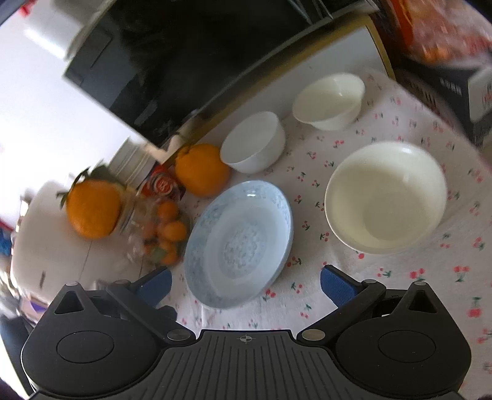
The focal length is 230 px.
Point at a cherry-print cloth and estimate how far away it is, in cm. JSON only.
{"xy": [303, 306], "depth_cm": 20.6}
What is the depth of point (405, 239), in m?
0.17
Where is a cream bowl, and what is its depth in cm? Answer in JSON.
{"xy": [386, 195], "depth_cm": 20.1}
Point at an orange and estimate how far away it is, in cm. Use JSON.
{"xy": [200, 170], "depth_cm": 35.1}
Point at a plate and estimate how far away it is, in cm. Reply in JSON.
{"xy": [240, 242], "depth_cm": 29.6}
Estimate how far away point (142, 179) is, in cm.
38.4
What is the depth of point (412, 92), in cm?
43.7
